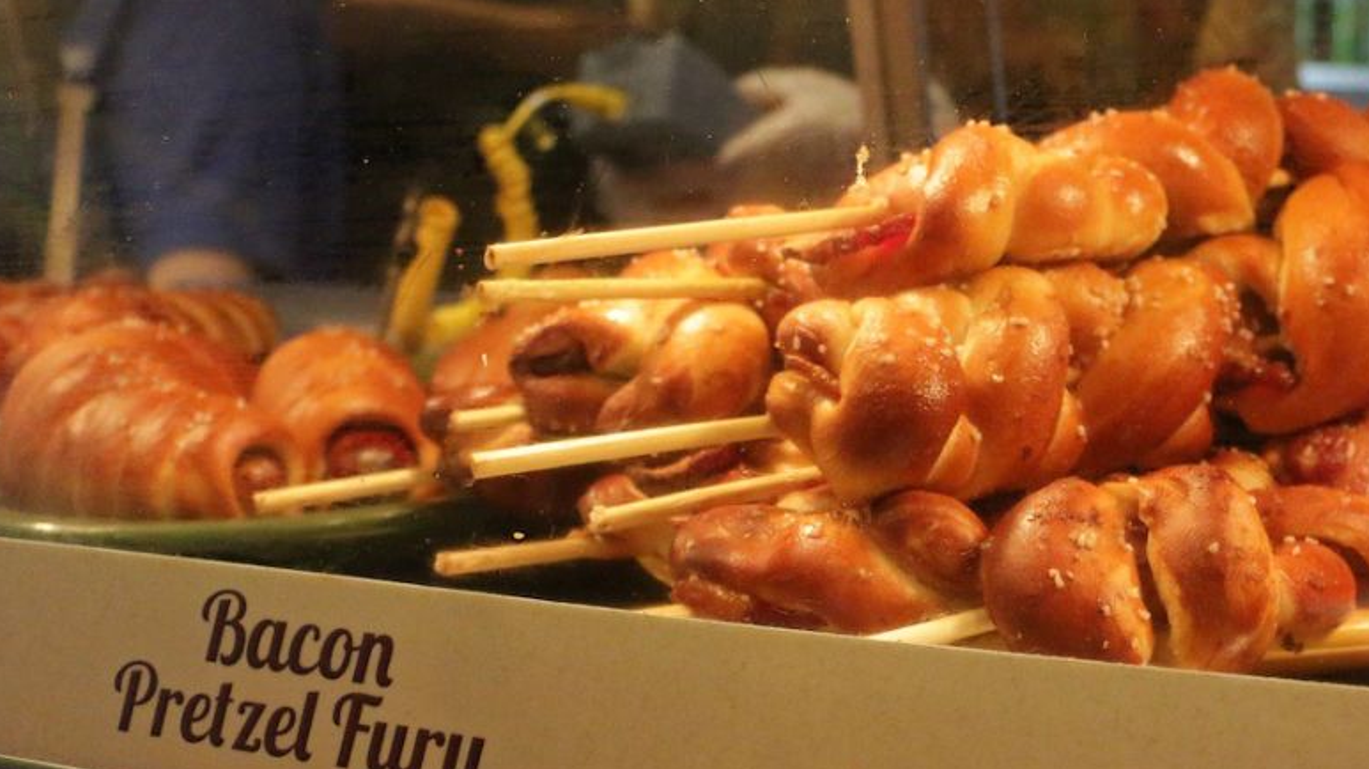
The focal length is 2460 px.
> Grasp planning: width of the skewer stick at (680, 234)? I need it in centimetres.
0.4 centimetres
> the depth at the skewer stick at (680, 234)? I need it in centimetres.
49.2 centimetres
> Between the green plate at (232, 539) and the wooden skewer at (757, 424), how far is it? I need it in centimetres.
11.1 centimetres
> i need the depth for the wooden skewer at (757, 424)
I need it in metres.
0.509 metres
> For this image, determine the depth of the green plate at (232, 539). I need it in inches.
20.0 inches
